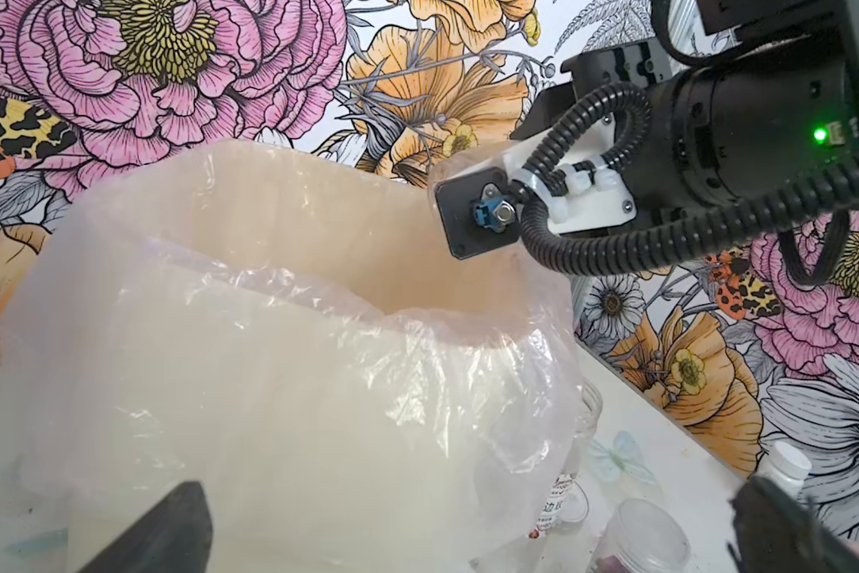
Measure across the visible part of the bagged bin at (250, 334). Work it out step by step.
True size ~ 21.2 cm
Opposite edges: (92, 188), (446, 567)
Apparent size = sqrt((446 - 92)**2 + (567 - 188)**2) = 519 px
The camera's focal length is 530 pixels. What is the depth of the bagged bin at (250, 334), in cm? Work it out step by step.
Distance from the camera = focal length * true size / apparent size = 530 * 21.2 / 519 = 21.6 cm
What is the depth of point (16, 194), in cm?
46.4
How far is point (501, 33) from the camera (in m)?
0.713
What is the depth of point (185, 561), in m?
0.084
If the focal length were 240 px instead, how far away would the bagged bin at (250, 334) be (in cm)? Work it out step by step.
Distance from the camera = focal length * true size / apparent size = 240 * 21.2 / 519 = 9.8 cm
